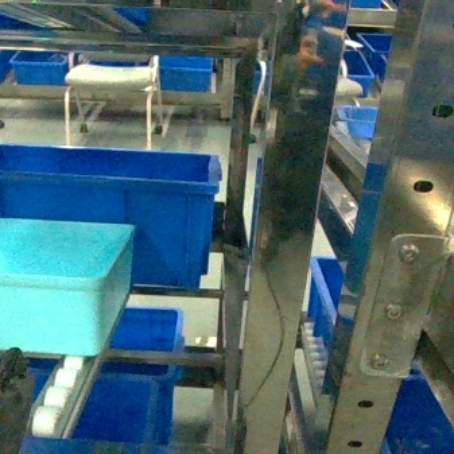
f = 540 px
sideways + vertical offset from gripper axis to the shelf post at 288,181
3.9 cm right, then 6.1 cm down

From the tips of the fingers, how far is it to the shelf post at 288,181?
23.9 cm

